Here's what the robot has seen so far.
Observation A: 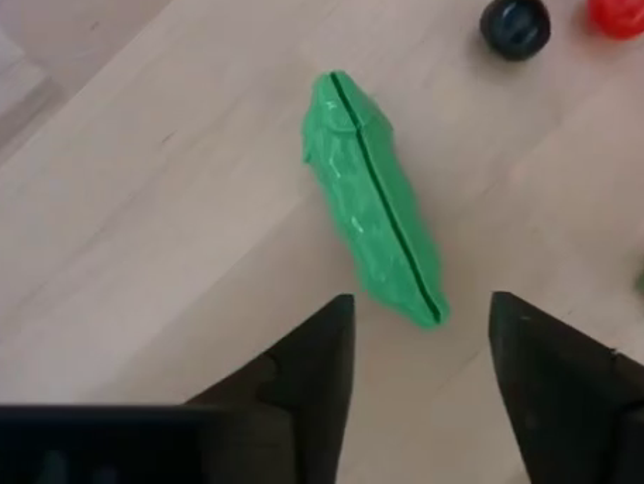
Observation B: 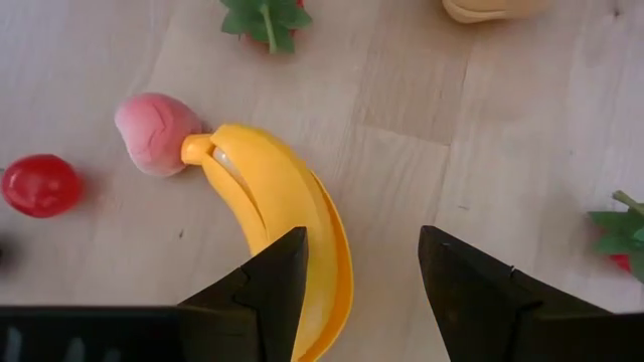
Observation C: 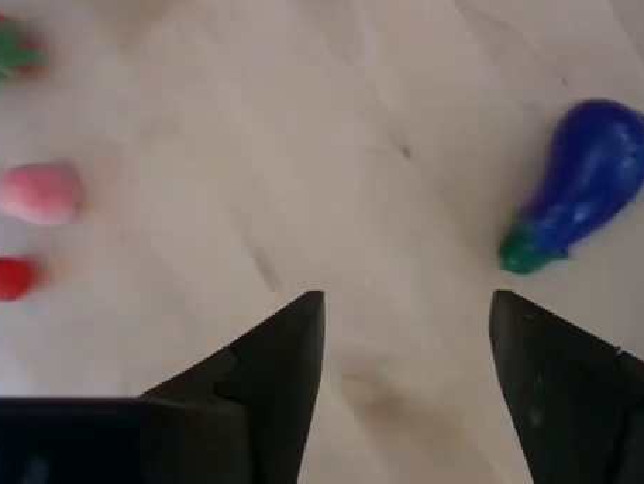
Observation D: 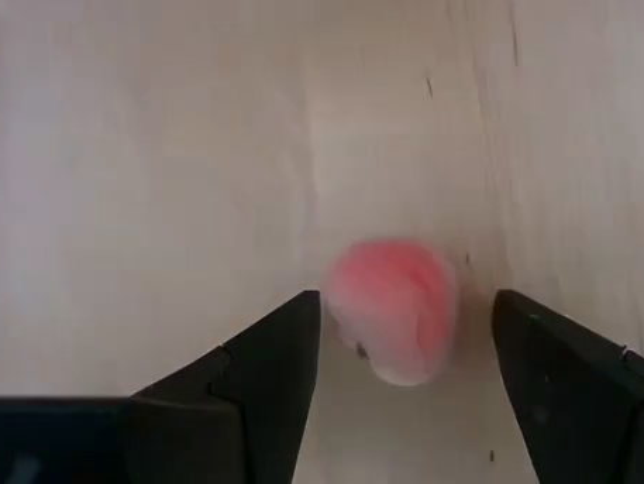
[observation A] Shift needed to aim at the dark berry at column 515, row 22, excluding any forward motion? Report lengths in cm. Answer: Right by 4.1 cm, up by 7.1 cm
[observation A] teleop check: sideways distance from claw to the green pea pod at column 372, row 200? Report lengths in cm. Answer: Left by 0.9 cm
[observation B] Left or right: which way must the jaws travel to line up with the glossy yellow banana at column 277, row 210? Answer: Left
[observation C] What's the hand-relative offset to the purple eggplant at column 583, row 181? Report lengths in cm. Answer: Right by 6.3 cm, up by 2.0 cm, forward by 5.5 cm
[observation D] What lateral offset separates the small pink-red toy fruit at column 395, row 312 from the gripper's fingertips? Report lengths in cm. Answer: Left by 0.5 cm
